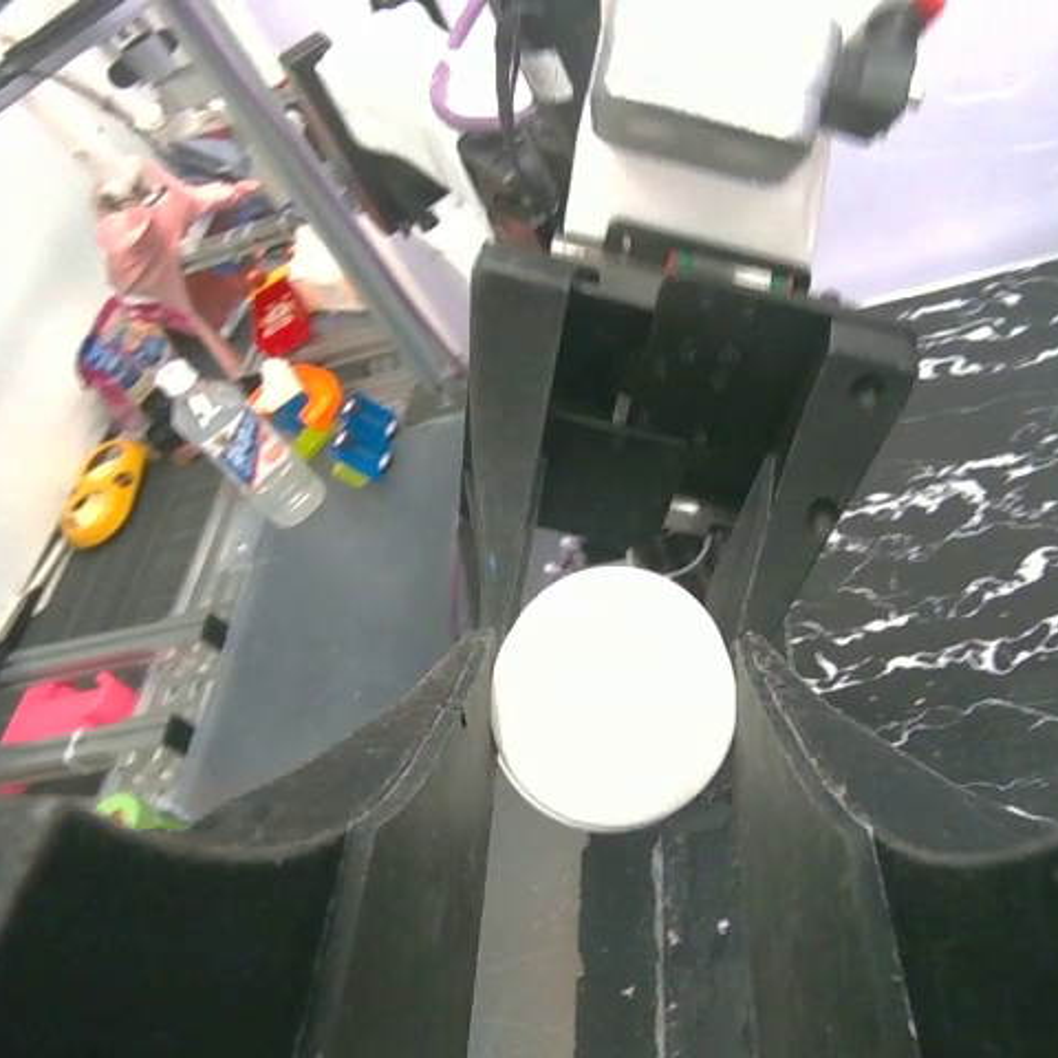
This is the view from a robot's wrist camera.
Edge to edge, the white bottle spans 6.0 centimetres.
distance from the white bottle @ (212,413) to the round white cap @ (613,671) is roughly 79.0 centimetres
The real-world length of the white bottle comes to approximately 19.9 centimetres.
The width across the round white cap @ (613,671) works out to 3.7 centimetres.
